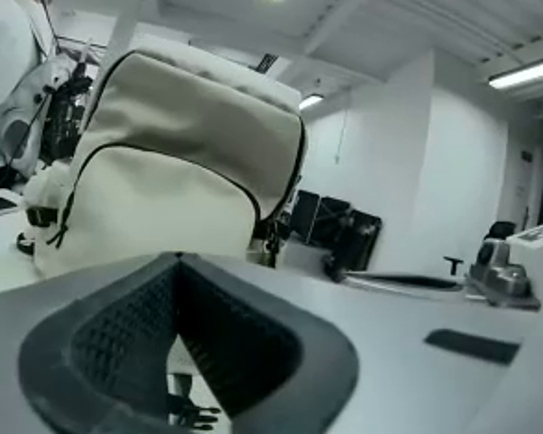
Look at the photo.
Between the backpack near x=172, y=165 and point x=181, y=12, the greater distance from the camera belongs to point x=181, y=12.
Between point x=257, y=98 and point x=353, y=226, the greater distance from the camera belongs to point x=353, y=226.
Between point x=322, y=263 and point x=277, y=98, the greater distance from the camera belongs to point x=322, y=263.
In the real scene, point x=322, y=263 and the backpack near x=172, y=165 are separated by 399 cm, point to point.
